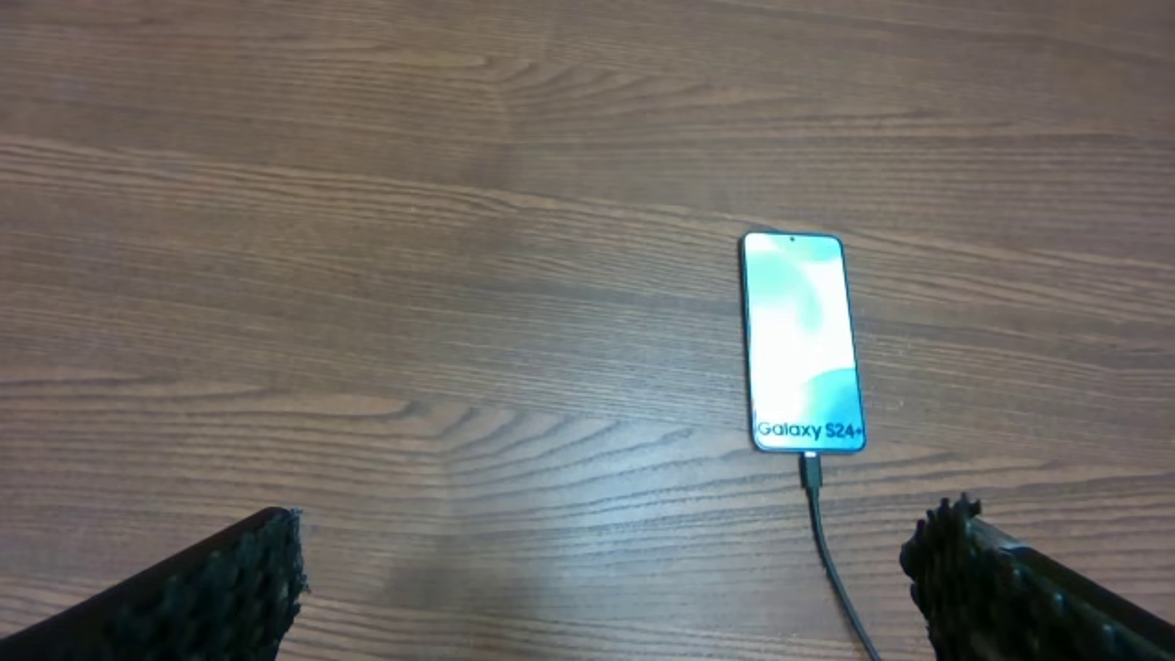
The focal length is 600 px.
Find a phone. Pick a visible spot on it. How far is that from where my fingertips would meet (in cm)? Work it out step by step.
Where the fingertips would meet: pixel (583, 542), depth ≈ 9.5 cm
Phone: pixel (801, 355), depth ≈ 40.5 cm
Forward = object depth − fingertip depth = 40.5 − 9.5 = 31.0 cm
Right of the fingertips ≈ 14.5 cm
Down from the fingertips ≈ -1.8 cm
Straight-line distance = √(forward² + right² + down²) = √(31.0² + 14.5² + (-1.8)²) = 34.3 cm
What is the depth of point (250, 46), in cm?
46.3
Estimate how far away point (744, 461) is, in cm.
38.6
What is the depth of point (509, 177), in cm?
44.1
